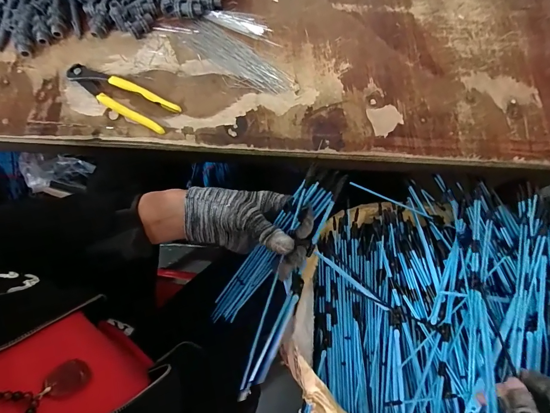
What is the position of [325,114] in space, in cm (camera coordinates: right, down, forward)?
(6.8, -12.5, 45.1)

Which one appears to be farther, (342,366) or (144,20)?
(144,20)

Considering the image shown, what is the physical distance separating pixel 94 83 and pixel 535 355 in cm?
63.8

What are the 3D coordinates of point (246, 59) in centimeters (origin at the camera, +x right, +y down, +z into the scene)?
(-4.1, -21.0, 47.5)

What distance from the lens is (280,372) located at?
1090 mm

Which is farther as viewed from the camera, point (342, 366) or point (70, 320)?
point (342, 366)

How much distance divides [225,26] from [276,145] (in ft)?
0.686

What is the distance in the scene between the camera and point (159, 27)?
1.619 feet

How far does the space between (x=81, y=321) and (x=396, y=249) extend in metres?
0.361

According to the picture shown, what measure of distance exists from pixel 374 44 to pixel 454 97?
13.6cm

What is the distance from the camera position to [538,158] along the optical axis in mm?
425

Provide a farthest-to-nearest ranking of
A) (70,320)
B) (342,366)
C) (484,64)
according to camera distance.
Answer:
(484,64)
(342,366)
(70,320)

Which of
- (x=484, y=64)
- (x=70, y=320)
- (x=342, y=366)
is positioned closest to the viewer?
(x=70, y=320)

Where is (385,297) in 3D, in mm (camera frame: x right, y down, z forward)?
(141, 116, 422)

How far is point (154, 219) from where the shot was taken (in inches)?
14.12

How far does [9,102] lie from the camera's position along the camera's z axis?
1.516 feet

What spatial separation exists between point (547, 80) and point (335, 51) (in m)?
0.296

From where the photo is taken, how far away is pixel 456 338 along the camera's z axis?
38.5cm

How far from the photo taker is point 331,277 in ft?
1.489

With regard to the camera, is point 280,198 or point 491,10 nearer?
point 280,198

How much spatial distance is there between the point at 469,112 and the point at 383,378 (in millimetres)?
363

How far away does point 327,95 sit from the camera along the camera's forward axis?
0.458 m

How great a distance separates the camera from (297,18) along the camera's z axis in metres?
0.495
